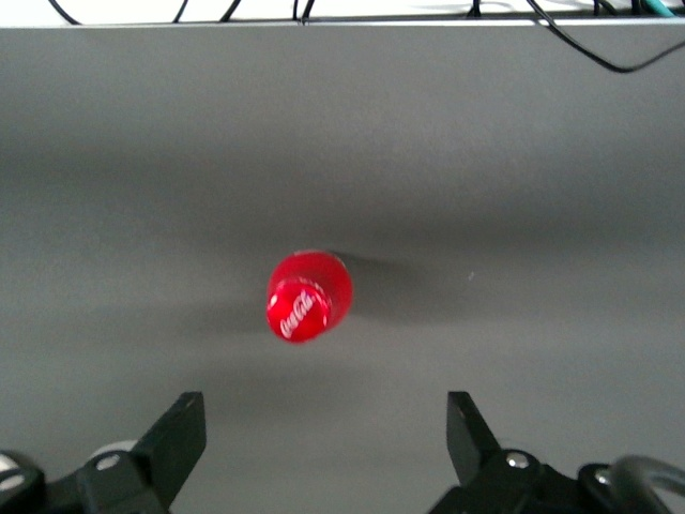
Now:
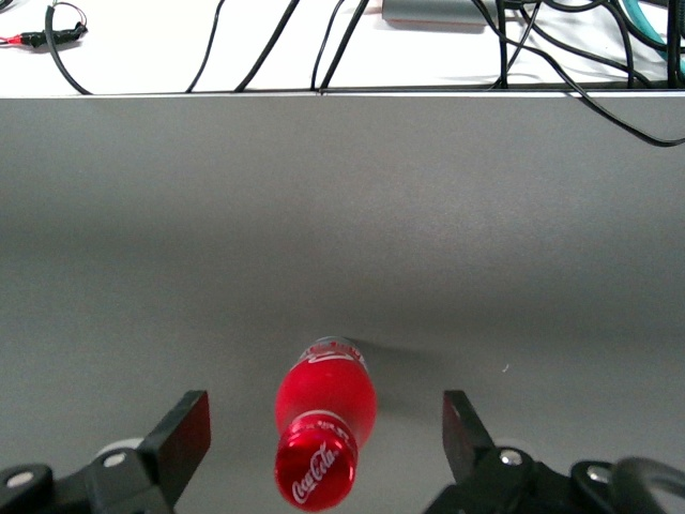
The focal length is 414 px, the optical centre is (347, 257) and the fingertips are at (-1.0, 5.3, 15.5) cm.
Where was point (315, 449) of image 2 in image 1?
[296, 295]
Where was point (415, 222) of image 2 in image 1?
[391, 145]
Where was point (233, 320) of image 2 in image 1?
[228, 236]
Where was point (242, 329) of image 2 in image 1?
[236, 244]
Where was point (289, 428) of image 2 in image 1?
[276, 288]
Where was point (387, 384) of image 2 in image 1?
[368, 291]
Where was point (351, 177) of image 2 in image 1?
[332, 104]
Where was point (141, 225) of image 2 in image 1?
[138, 151]
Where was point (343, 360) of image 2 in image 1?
[323, 255]
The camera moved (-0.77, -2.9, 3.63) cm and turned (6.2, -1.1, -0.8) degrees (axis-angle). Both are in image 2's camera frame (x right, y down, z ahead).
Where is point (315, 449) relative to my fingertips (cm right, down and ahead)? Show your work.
Match in image 1: (296, 295)
Lens distortion: small
Corrected for the turn = (296, 295) rotated by (-6.2, 1.1, 0.8) degrees = (302, 340)
Disparity in y = 340 - 449 = -109 px
Pixels from centre = 340 - 257 = 83 px
Depth = (focal length * move down - pixels from centre * move ahead) / disparity = (414 * (-2.9) - 83 * 3.63) / (-109) = (-1200.6 - 301.29) / (-109) = -1501.89 / (-109) = 13.8 cm
Right of the camera = (x - centre x) * depth / focal length = (315 - 347) * 13.8 / 414 = -1.1 cm
Down from the camera = (y - centre y) * depth / focal length = (449 - 257) * 13.8 / 414 = 6.4 cm
From the fingertips = (right, down, depth) - fingertips = (-1.1, 6.4, 13.8) - (-1.0, 5.3, 15.5) = (-0.1, 1.1, -1.7) cm
Between the fingers? yes
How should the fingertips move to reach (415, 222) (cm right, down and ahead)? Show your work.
Match in image 1: (391, 145)
Lens distortion: small
Corrected for the turn = (391, 145) rotated by (-6.2, 1.1, 0.8) degrees = (399, 192)
Disparity in y = 192 - 222 = -30 px
Pixels from centre = 192 - 257 = -65 px
Depth = (focal length * move down - pixels from centre * move ahead) / disparity = (414 * (-2.9) - (-65) * 3.63) / (-30) = (-1200.6 - (-235.95)) / (-30) = -964.65 / (-30) = 32.2 cm
Right of the camera = (x - centre x) * depth / focal length = (415 - 347) * 32.2 / 414 = 5.3 cm
Down from the camera = (y - centre y) * depth / focal length = (222 - 257) * 32.2 / 414 = -2.7 cm
From the fingertips = (right, down, depth) - fingertips = (5.3, -2.7, 32.2) - (-1.0, 5.3, 15.5) = (6.3, -8.0, 16.7) cm
Between the fingers? no
